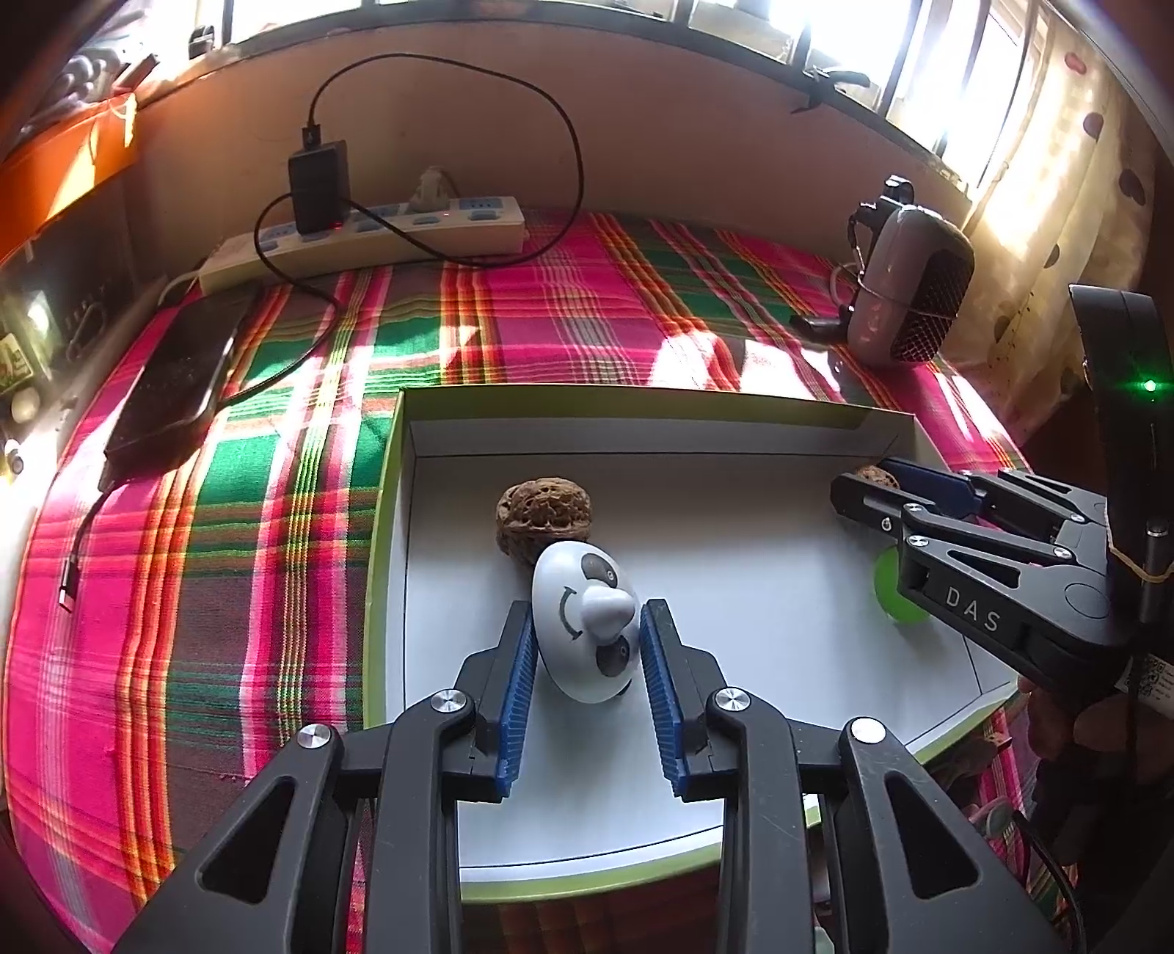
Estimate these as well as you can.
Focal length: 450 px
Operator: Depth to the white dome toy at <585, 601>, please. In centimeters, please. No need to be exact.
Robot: 11cm.
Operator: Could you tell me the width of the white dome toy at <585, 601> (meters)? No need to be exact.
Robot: 0.03m.
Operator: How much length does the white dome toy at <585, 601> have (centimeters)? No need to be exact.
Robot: 4cm.
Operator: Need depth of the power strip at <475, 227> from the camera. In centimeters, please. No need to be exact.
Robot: 26cm.
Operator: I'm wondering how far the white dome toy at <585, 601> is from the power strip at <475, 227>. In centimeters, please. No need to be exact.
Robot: 27cm.
